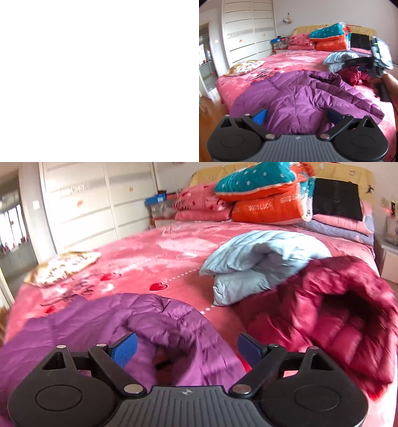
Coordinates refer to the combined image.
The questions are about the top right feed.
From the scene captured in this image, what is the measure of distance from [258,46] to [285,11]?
1.18 meters

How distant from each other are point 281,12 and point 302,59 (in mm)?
2013

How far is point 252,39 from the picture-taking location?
1.91 m

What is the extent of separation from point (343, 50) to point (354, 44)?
0.808 feet

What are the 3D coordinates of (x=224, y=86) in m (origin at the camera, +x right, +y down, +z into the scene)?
(-0.599, 0.002, 0.585)

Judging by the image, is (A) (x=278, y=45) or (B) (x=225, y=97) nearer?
(B) (x=225, y=97)

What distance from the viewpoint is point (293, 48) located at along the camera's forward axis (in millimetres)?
1725

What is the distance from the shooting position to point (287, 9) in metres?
1.78

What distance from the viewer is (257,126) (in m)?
0.07

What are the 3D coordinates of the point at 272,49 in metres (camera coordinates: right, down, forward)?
(-0.741, -1.094, 2.475)

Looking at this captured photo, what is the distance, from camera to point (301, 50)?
160.4 centimetres

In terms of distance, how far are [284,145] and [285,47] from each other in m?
2.32

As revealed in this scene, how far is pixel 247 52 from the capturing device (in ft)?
6.41

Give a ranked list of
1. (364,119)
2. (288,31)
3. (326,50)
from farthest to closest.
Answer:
1. (288,31)
2. (326,50)
3. (364,119)

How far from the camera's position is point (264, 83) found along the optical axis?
461mm

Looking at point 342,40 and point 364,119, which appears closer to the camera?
point 364,119

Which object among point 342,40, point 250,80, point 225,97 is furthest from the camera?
point 342,40

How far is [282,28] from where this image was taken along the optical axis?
2.18 m

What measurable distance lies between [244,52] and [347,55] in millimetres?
2213

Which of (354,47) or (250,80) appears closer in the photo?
(250,80)

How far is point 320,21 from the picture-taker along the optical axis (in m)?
1.58

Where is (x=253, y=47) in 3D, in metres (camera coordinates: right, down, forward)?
(-1.137, -1.006, 2.006)

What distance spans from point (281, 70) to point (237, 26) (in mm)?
1949
